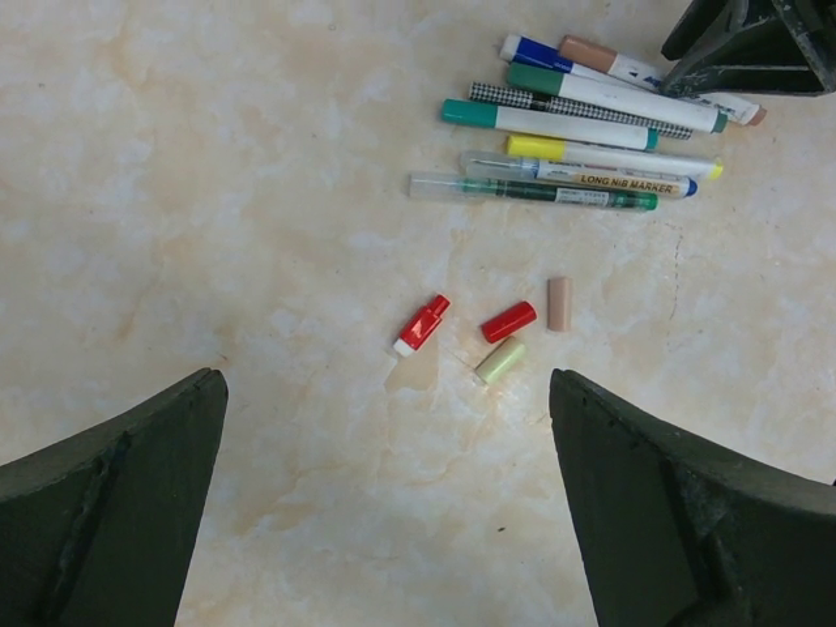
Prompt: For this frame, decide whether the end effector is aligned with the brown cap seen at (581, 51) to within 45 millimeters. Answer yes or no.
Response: no

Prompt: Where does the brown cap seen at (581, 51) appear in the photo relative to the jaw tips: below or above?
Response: The brown cap seen at (581, 51) appears above the jaw tips in the photo.

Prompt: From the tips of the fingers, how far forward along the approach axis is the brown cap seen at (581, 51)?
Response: About 233 millimeters along the axis.

